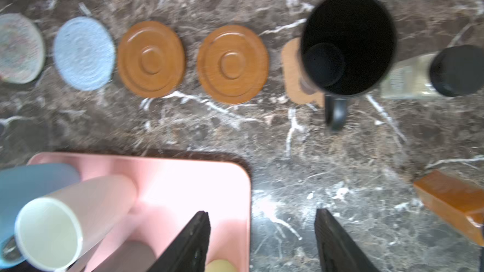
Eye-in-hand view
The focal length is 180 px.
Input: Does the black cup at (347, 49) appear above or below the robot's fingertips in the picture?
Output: The black cup at (347, 49) appears above the robot's fingertips in the picture.
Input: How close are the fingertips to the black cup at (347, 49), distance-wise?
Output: About 22.8 centimetres.
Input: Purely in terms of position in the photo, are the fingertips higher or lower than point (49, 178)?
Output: In the photo, the fingertips appear lower than point (49, 178).
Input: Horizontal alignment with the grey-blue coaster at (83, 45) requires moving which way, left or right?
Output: I'm going with left.
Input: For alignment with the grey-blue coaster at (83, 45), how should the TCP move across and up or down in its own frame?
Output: Go 28.4 centimetres to the left and 4.9 centimetres up.
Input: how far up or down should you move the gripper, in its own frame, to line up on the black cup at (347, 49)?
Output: The gripper's vertical error to the black cup at (347, 49), expressed in its own frame, is 5.0 centimetres up.
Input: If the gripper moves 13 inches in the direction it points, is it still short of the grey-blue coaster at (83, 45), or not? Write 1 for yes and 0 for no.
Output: 0
